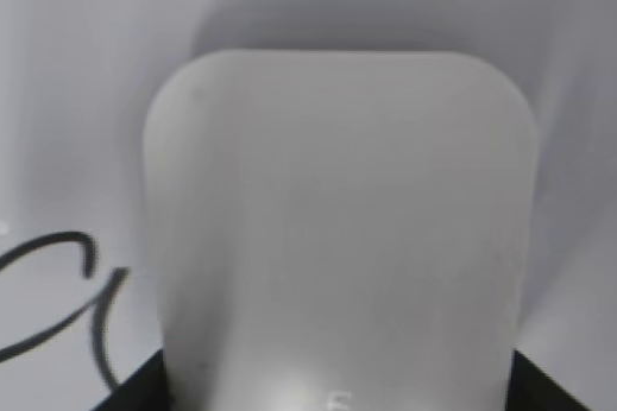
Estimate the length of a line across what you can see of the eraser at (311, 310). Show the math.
Physical size ≈ 6.4 cm
Edge pixels: (161, 310), (517, 310)
Size in pixels = 517 - 161 = 356 px
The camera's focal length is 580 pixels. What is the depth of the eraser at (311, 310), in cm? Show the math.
Depth = focal length · physical size / size in pixels = 580 · 6.4 / 356 = 10.4 cm
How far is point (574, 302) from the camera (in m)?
0.137
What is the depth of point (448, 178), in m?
0.098
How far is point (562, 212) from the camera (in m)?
0.128
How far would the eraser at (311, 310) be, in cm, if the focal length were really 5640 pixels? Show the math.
Depth = focal length · physical size / size in pixels = 5640 · 6.4 / 356 = 101.4 cm
